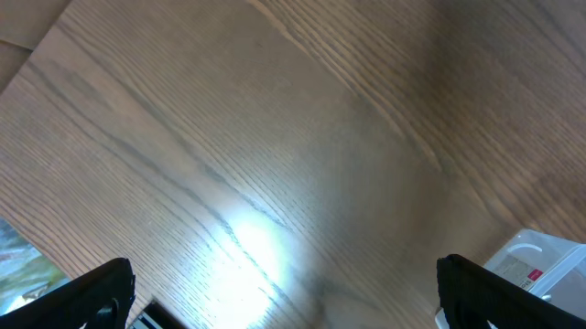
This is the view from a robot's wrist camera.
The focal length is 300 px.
the container @ [540, 260] sideways correction (metres; use signs: + is right): +0.250
the container @ [540, 260] depth along approach from fingertips (metres): 0.155
